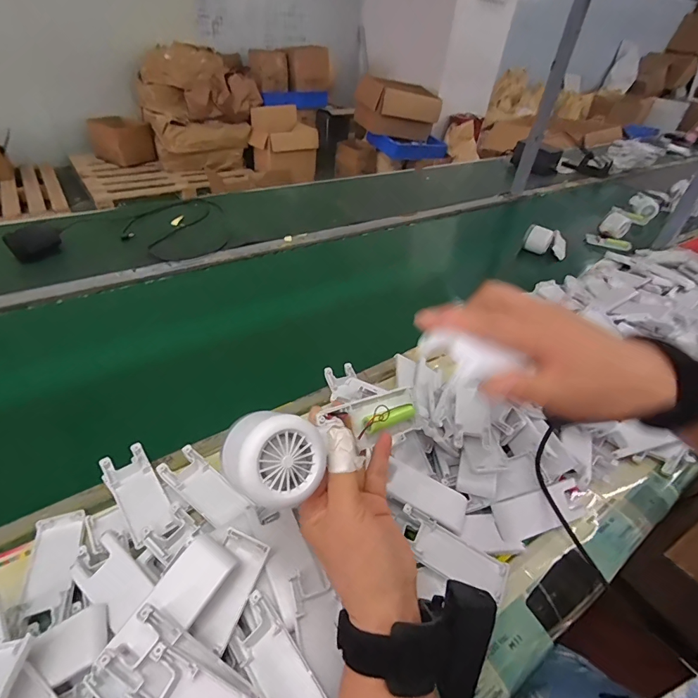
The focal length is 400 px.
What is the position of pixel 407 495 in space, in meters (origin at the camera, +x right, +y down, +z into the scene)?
(0.057, 0.143, 0.388)

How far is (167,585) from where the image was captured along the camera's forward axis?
29.3 cm

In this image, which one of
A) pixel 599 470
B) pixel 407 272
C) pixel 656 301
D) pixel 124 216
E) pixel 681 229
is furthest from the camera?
pixel 681 229

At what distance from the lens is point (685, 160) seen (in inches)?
70.98

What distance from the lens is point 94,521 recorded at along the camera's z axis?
14.39 inches

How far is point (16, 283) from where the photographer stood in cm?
71.1

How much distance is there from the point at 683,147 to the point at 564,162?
0.877 m

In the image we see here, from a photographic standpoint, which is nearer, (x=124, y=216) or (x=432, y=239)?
(x=124, y=216)

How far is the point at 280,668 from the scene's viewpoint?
11.72 inches

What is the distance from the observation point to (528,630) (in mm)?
340

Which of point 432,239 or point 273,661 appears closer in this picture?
point 273,661

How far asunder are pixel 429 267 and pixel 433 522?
0.833 m

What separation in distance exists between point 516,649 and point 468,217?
102.5 cm

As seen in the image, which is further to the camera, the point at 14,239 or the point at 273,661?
the point at 14,239

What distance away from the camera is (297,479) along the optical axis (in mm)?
250

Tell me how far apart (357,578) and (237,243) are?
0.764 m

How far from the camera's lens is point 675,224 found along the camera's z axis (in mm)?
1202

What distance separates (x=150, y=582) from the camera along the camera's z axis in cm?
31.6

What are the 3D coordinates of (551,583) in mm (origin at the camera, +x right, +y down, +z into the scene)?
(188, 218, 368)

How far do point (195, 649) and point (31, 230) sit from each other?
0.798 metres

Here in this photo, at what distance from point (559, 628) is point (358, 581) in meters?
0.228

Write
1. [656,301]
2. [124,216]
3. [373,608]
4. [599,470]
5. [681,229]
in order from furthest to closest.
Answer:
[681,229] → [124,216] → [656,301] → [599,470] → [373,608]

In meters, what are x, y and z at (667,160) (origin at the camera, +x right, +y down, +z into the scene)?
(1.409, -0.836, 1.755)
